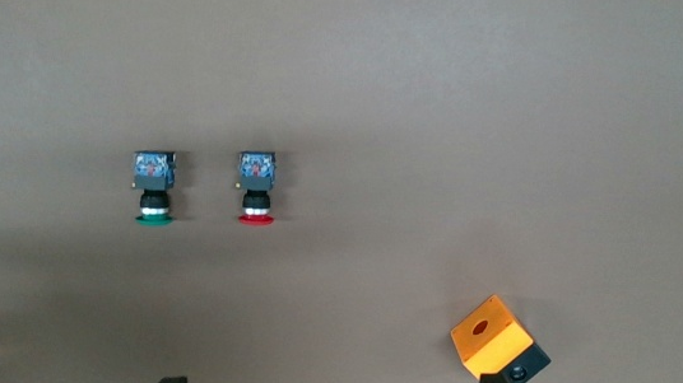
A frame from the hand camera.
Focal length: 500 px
In camera coordinates, the yellow button has a depth of 52 centimeters.
A grasp on the yellow button requires a jaw opening of about 7 centimeters.
